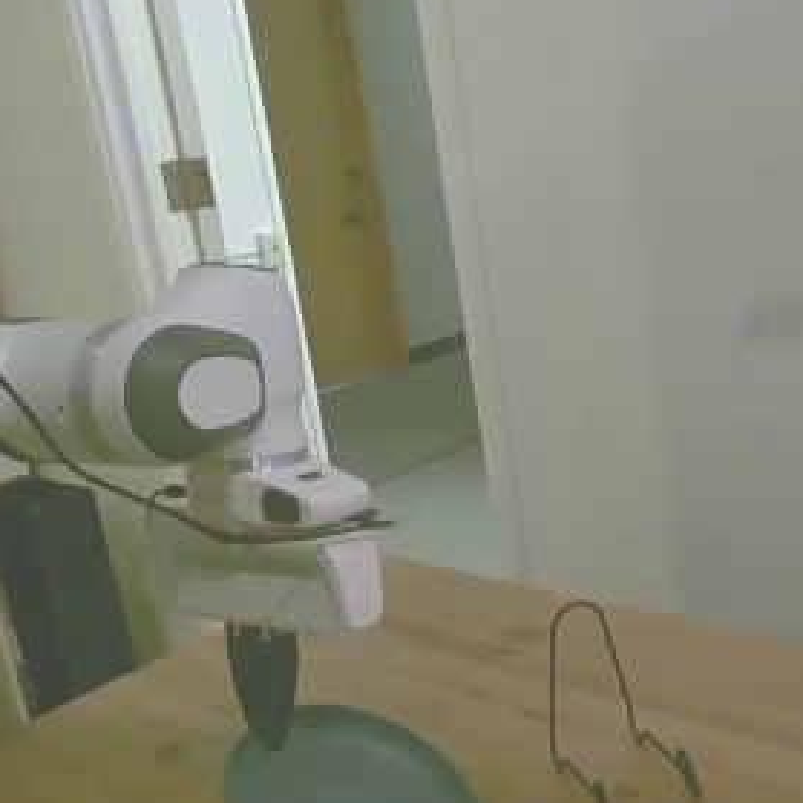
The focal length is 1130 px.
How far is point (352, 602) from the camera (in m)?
0.759
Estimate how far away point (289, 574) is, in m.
0.781
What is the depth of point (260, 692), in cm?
82.2
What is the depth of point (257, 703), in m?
0.828
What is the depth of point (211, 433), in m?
0.697
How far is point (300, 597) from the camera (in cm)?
77.8
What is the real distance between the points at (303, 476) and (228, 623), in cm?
13.8
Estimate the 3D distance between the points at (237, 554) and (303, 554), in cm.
6.2
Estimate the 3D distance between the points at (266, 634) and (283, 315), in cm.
23.0
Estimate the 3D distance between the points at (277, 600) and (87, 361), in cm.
21.4
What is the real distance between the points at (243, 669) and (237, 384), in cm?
23.5
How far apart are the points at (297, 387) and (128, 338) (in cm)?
13.9
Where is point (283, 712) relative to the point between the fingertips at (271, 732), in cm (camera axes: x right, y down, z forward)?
1.0, -1.6, -0.6
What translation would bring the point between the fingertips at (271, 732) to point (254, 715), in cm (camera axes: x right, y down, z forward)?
-1.0, -1.5, -1.0
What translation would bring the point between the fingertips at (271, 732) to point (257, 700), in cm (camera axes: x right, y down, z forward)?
-0.8, -2.6, -1.1
